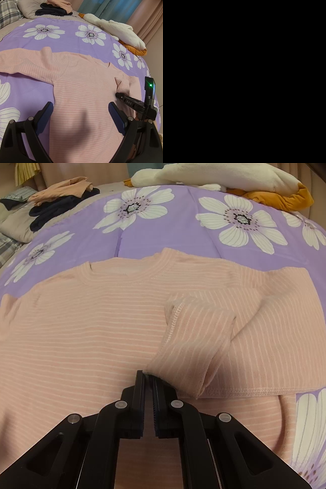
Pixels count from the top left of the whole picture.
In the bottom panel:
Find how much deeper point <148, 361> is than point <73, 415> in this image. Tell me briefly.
Compared with point <73, 415>, point <148, 361> is farther from the lens by 6.2 cm.
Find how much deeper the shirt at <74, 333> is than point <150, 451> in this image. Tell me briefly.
Compared with point <150, 451>, the shirt at <74, 333> is farther from the lens by 5.9 cm.
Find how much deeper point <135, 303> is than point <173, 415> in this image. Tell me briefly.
Compared with point <173, 415>, point <135, 303> is farther from the lens by 8.8 cm.
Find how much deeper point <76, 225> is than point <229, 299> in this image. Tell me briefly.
Compared with point <229, 299>, point <76, 225> is farther from the lens by 23.3 cm.
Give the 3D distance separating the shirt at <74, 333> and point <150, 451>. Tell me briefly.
The shirt at <74, 333> and point <150, 451> are 13.1 cm apart.
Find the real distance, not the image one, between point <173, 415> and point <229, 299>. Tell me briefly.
The distance from point <173, 415> to point <229, 299> is 12.8 cm.
